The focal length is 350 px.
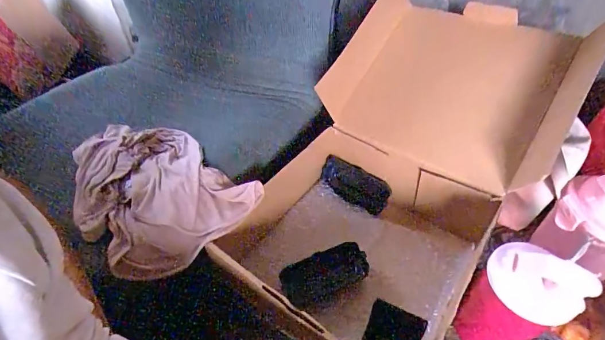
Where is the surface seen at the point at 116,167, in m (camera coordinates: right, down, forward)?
(-0.239, -0.003, 0.445)

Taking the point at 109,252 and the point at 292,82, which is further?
the point at 292,82

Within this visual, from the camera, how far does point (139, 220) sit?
1.287 ft

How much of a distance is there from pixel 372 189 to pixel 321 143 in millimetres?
105

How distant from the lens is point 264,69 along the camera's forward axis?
571mm

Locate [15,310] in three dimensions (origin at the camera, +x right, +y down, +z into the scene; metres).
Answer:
(-0.137, 0.067, 0.165)

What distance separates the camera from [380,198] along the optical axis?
20.43 inches

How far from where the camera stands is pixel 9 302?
16.3cm

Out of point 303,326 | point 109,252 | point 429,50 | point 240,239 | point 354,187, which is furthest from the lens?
point 429,50

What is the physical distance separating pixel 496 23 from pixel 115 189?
23.51 inches

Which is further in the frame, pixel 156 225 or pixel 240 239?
pixel 240 239

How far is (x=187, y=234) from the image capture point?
39.6 cm

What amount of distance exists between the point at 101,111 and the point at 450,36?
730mm

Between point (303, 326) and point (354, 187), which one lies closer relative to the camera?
point (303, 326)

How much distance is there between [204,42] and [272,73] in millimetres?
145

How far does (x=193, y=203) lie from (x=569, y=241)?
0.399 m

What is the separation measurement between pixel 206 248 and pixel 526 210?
17.73 inches

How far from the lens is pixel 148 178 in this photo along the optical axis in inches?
17.22

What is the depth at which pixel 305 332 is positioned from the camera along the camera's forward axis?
33.2 cm

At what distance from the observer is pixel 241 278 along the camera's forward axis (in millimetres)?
368

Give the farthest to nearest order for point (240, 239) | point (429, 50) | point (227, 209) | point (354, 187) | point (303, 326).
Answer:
point (429, 50) → point (354, 187) → point (240, 239) → point (227, 209) → point (303, 326)

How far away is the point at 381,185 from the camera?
0.521 m

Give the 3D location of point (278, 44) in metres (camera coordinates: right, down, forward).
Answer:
(-0.035, -0.181, 0.499)
